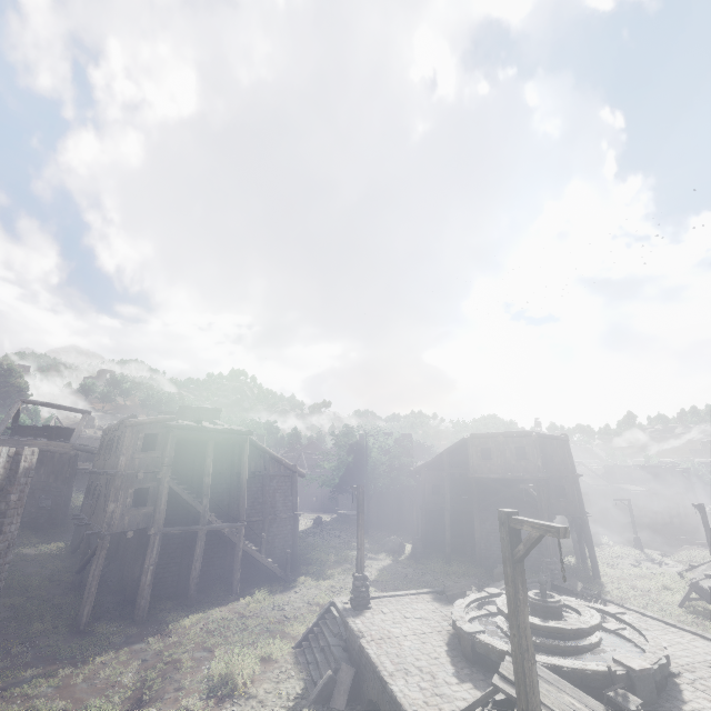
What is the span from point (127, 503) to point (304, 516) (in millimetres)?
31001

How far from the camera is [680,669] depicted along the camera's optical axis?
10484 mm

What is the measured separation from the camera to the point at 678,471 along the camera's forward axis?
60.1 metres

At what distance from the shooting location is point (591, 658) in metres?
10.1

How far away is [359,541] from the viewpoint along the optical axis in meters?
15.5

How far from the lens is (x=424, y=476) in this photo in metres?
32.1

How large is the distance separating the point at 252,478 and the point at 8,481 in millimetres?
12614

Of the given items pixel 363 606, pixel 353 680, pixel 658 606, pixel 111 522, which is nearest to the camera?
pixel 353 680

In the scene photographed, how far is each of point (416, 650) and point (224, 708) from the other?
6.15 m

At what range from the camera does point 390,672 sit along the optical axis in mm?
10000

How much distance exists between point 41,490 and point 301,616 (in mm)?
22502

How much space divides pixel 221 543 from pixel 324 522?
66.9ft

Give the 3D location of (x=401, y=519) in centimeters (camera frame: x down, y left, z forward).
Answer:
(2015, -567, 4372)

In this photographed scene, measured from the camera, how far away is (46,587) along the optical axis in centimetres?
1942

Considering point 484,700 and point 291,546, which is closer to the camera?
point 484,700

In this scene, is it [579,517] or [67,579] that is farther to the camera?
[579,517]

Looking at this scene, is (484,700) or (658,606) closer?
(484,700)

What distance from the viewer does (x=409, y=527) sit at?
38.5m

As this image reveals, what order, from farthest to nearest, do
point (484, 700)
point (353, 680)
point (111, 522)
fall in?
1. point (111, 522)
2. point (353, 680)
3. point (484, 700)

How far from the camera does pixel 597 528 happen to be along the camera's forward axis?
42.8m

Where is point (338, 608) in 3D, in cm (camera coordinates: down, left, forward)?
(1034, 70, 1454)

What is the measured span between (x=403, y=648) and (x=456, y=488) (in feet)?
67.9

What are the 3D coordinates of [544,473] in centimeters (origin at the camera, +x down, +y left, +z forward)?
(810, -1297, 2434)
